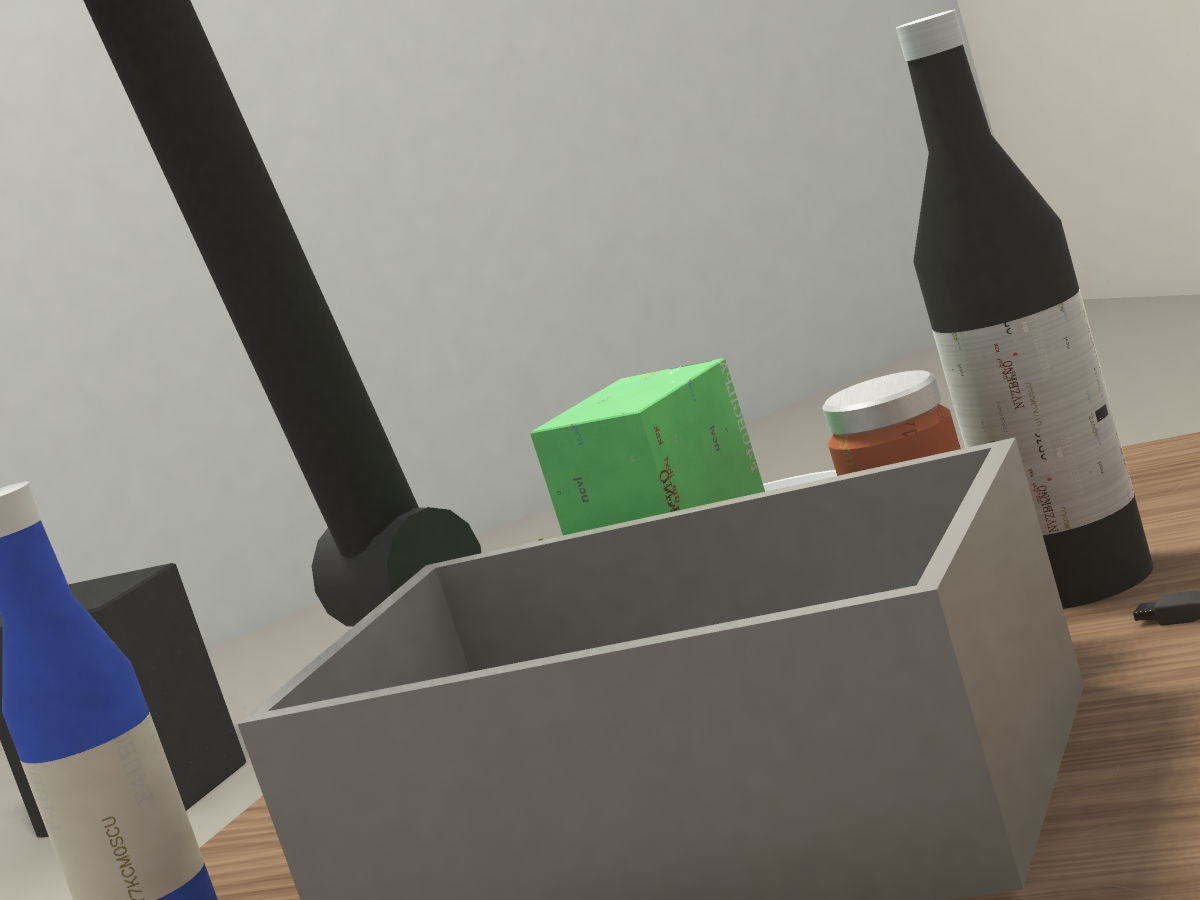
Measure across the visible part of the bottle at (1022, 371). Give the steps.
Actual span ≈ 30.3 cm
Edges: (925, 17), (1087, 603)
Span in the image = √((1087 − 925)² + (603 − 17)²) = 608 px
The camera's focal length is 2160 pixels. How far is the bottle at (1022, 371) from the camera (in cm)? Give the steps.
Distance from the camera = focal length × actual span / span in the image = 2160 × 30.3 / 608 = 107.6 cm
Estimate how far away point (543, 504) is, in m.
4.75
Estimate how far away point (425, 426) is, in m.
4.62
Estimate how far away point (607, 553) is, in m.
1.03
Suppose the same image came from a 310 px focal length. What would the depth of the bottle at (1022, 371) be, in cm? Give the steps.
Distance from the camera = focal length × actual span / span in the image = 310 × 30.3 / 608 = 15.4 cm
